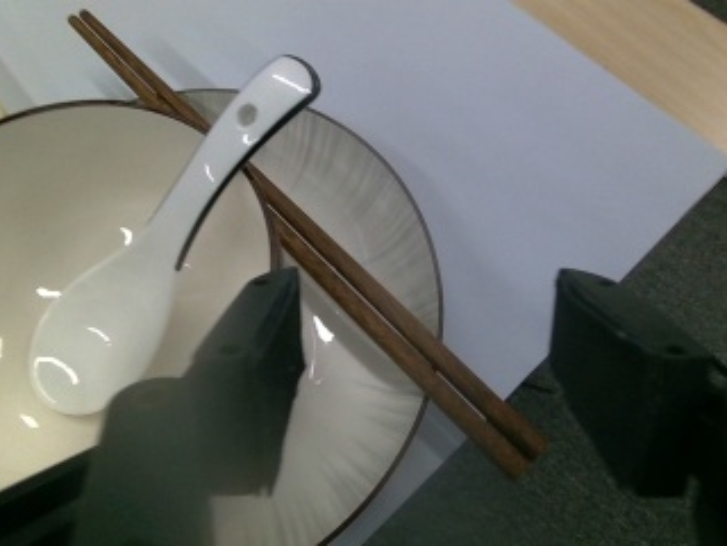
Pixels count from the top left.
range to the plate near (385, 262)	19 cm
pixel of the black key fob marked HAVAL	Not in view
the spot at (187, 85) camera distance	24 cm
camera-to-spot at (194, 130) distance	15 cm
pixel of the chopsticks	(301, 233)
